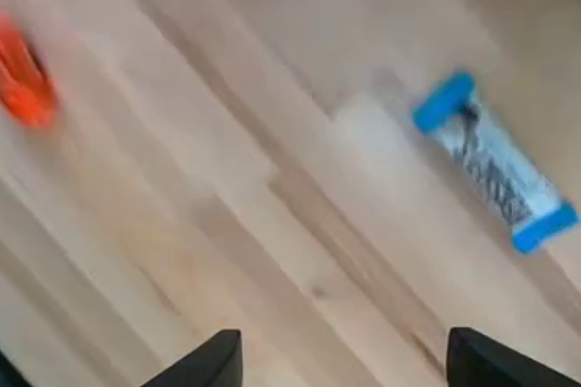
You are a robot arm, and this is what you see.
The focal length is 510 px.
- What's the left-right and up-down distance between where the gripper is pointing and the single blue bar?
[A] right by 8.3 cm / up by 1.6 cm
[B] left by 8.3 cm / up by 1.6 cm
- A
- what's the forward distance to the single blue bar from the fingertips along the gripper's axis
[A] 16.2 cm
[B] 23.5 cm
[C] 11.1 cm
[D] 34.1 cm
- A
